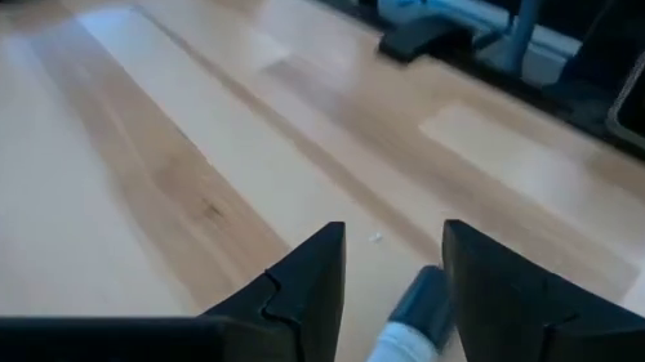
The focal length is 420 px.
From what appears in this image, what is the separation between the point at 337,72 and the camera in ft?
0.80

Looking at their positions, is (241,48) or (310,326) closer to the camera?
(310,326)

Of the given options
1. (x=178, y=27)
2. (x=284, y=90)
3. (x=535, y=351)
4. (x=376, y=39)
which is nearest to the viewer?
(x=535, y=351)

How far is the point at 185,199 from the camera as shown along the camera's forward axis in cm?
18.7

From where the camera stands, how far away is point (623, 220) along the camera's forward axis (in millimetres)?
156

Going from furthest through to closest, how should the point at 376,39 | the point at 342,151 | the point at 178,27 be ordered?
the point at 178,27 > the point at 376,39 > the point at 342,151

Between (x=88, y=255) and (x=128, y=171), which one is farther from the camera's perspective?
(x=128, y=171)

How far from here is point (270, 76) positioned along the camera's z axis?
0.25m

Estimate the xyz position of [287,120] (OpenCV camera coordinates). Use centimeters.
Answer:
(-1.8, -3.1, 21.8)

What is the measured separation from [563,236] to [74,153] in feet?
0.74

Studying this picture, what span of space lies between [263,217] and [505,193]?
10.2 cm

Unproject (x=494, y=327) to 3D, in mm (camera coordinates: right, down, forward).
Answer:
(31, 26, 73)

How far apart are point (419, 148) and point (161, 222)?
0.12m

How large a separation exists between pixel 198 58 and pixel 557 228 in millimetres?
224

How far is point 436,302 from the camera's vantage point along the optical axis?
0.12 m

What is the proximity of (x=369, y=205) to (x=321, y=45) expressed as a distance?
136 mm

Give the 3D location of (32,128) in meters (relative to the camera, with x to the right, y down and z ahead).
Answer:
(-0.152, -0.028, 0.232)

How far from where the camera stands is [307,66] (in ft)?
0.83

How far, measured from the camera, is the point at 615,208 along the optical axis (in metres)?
0.16

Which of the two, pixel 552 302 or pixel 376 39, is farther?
pixel 376 39

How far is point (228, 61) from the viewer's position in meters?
0.26

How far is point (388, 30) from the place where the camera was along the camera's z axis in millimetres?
271

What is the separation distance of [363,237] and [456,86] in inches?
4.42
